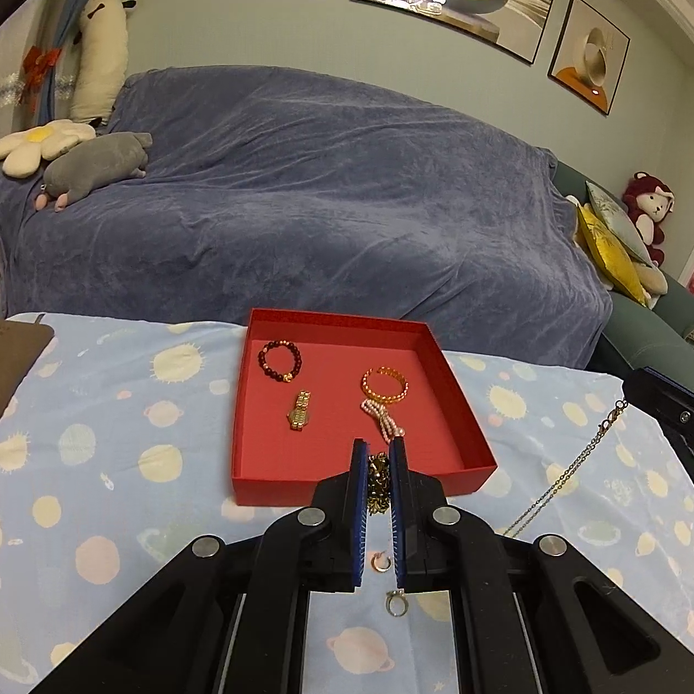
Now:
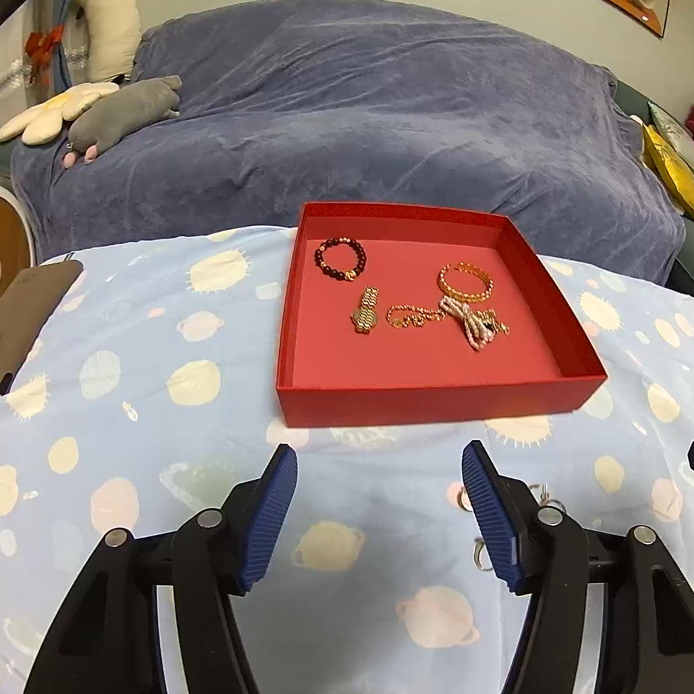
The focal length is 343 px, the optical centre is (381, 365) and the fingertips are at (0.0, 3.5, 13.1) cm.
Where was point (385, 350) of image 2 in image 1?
[314, 444]
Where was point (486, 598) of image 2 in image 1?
[398, 636]
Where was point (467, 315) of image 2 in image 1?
[382, 416]
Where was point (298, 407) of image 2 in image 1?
[246, 490]
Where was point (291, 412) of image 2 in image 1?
[241, 493]
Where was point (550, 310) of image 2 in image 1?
[455, 408]
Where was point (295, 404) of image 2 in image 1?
[243, 487]
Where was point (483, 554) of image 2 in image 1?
[393, 603]
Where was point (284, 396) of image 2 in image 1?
[236, 482]
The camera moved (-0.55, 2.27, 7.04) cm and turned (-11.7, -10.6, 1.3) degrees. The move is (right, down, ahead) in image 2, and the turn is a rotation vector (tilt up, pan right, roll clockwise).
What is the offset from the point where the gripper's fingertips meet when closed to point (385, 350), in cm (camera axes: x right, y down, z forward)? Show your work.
Same point in image 1: (314, 444)
Lens distortion: too large to triangulate
Depth ≈ 28.1 cm
Right of the camera = (x - centre x) × depth / focal length = (385 - 381) × 28.1 / 343 = 0.3 cm
Down from the camera = (y - centre y) × depth / focal length = (350 - 365) × 28.1 / 343 = -1.2 cm
From the fingertips = (right, down, depth) - fingertips = (0.3, -1.2, 28.1) - (0.0, 3.5, 13.1) = (0.3, -4.7, 15.0) cm
Would the fingertips close on that exact spot? no
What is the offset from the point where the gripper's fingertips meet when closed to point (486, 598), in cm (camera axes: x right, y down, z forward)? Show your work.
Same point in image 1: (398, 636)
Lens distortion: too large to triangulate
Depth ≈ 16.8 cm
Right of the camera ≈ 6.5 cm
Down from the camera ≈ 14.3 cm
From the fingertips = (right, down, depth) - fingertips = (6.5, 14.3, 16.8) - (0.0, 3.5, 13.1) = (6.5, 10.8, 3.7) cm
Would the fingertips close on that exact spot? no
